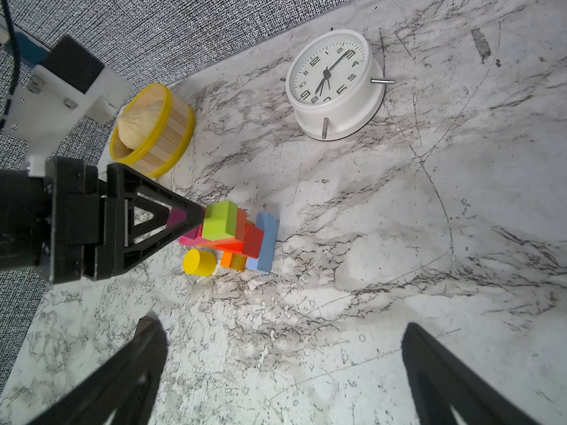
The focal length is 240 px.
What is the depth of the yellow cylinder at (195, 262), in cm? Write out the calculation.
Real size: about 4.0 cm
Edges: (184, 259), (215, 267)
Size in the image = sqrt((215 - 184)^2 + (267 - 259)^2) = 32 px
Depth = focal length * real size / size in the image = 240 * 4.0 / 32 = 30.0 cm
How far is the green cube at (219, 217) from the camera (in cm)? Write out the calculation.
Real size: about 3.4 cm
Edges: (218, 239), (221, 201)
Size in the image = sqrt((221 - 218)^2 + (239 - 201)^2) = 38 px
Depth = focal length * real size / size in the image = 240 * 3.4 / 38 = 21.5 cm
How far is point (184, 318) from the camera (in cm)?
32.1
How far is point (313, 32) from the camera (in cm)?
39.2
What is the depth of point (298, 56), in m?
0.303
